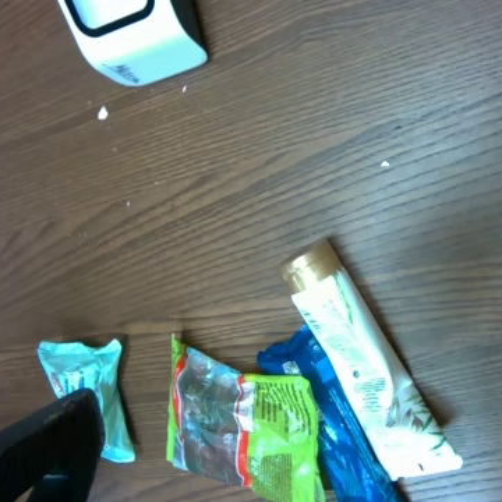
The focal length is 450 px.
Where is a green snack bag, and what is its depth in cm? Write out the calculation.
Pixel: (243, 423)
Edge pixels: (168, 402), (316, 448)
Apparent size = √((316 - 168)² + (448 - 402)²) = 155 px
Real size ≈ 14.0 cm
Distance from the camera = focal length · real size / apparent size = 450 · 14.0 / 155 = 40.6 cm
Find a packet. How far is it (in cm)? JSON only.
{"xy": [78, 364], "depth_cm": 43.2}
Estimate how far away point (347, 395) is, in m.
0.37
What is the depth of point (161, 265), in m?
0.43
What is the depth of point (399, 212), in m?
0.37
